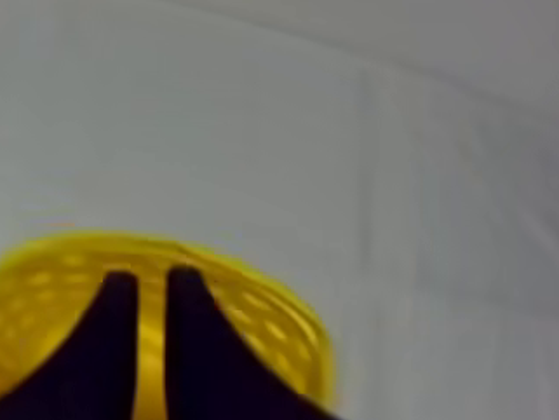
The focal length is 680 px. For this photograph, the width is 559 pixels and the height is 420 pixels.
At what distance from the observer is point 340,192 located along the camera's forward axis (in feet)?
1.702

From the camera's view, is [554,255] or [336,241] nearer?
[336,241]

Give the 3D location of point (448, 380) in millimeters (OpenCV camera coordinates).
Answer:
(126, 125, 477)

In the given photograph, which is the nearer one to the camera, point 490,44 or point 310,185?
point 310,185

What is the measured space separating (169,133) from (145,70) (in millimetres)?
60

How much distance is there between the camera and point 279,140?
52.2 cm

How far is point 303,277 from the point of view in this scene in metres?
0.477

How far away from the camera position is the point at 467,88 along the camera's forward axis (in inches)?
24.29

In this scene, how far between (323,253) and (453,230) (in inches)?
4.73

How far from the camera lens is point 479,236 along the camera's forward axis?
54.4 centimetres

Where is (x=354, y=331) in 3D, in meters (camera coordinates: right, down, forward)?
(0.054, 0.086, 0.471)

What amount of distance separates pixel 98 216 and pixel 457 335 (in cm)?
27.7

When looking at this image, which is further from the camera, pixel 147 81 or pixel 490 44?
pixel 490 44

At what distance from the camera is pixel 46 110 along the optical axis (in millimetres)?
471

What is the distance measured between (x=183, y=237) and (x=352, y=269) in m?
0.126

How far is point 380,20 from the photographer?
1.862 ft

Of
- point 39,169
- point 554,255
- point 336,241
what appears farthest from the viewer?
point 554,255

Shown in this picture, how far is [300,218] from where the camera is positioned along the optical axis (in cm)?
49.7

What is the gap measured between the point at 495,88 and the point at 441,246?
0.188 metres

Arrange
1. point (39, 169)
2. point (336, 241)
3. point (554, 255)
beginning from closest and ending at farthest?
point (39, 169), point (336, 241), point (554, 255)

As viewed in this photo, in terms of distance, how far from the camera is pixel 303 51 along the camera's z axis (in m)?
0.573

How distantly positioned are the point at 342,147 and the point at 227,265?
212mm

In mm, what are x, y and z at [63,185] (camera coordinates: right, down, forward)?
(-148, -16, 450)
